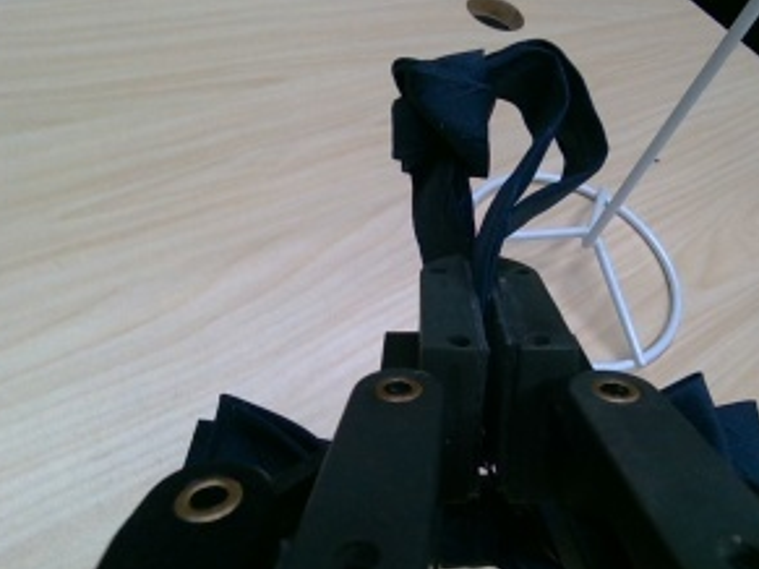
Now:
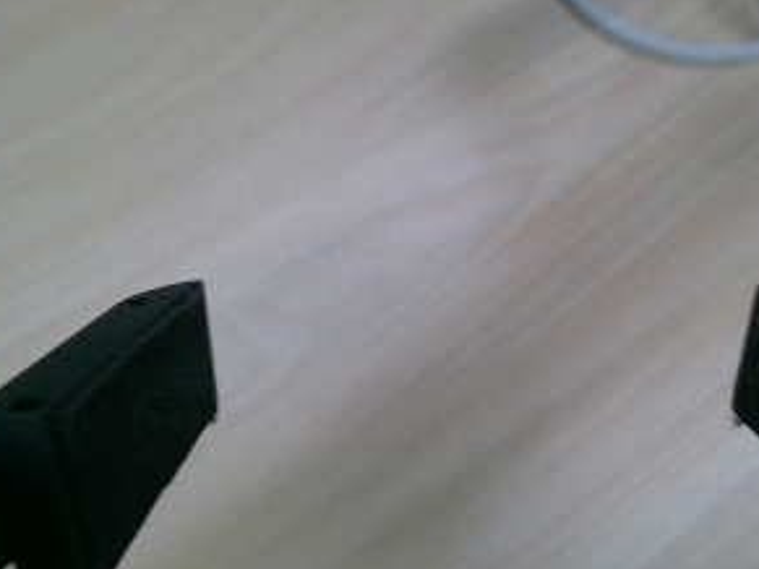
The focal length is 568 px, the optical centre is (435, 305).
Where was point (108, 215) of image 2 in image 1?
[3, 469]
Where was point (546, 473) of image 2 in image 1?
out of view
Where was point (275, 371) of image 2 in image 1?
out of view
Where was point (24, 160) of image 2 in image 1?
out of view
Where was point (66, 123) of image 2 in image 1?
out of view
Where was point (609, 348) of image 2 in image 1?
out of view
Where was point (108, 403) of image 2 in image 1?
on the gripper
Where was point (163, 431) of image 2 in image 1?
on the gripper
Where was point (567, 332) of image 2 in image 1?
out of view
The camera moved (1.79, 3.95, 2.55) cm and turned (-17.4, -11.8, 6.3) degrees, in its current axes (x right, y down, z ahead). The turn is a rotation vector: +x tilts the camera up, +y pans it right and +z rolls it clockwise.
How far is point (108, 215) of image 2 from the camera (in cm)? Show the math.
In image 1: (3, 469)
Lens distortion: small
Without the rotation = (3, 469) rotated by (17.4, 11.8, -6.3) degrees = (187, 317)
Shift in y = 317 − 215 = 102 px
Pixels from centre = 317 − 305 = 12 px
Depth = (focal length × move down − pixels from centre × move ahead) / shift = (568 × 3.95 − 12 × 2.55) / 102 = (2243.6 − 30.6) / 102 = 2213 / 102 = 21.7 cm
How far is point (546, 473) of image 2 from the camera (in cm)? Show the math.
In image 1: out of view, so can't triangulate
Estimated depth ≈ 19.1 cm
